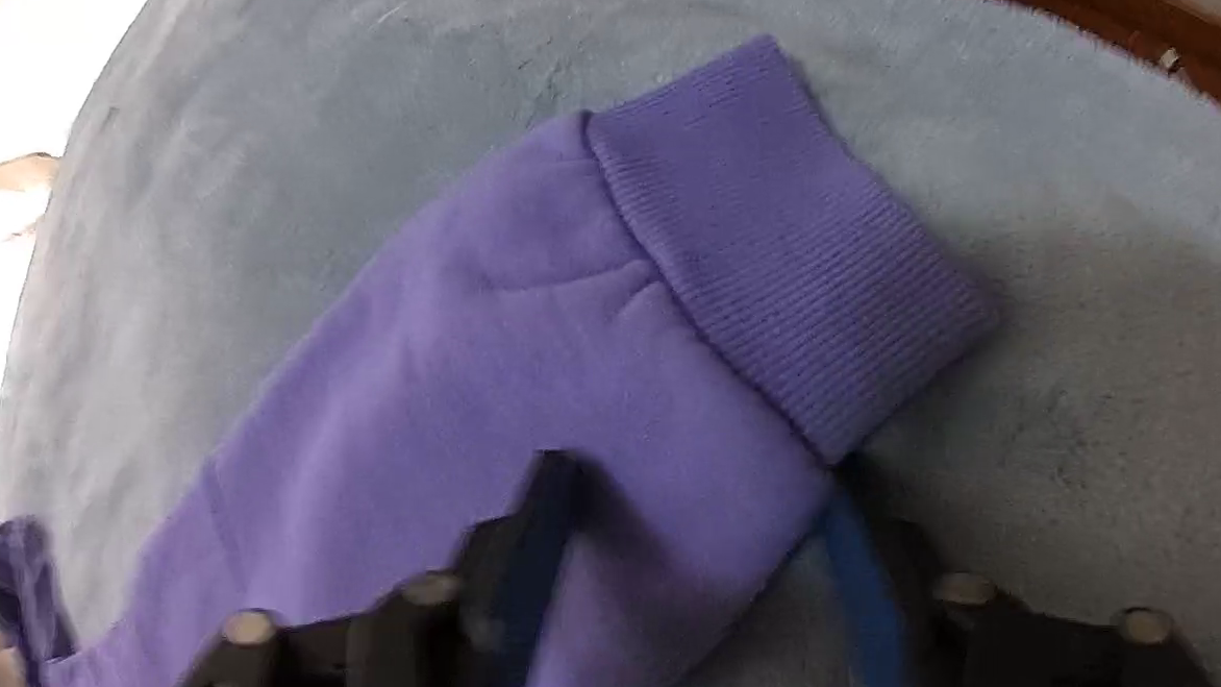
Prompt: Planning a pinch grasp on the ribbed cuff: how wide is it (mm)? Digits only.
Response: 44

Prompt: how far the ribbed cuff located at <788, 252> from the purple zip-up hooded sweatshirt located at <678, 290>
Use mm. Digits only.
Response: 21

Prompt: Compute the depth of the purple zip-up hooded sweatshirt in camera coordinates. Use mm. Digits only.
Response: 117

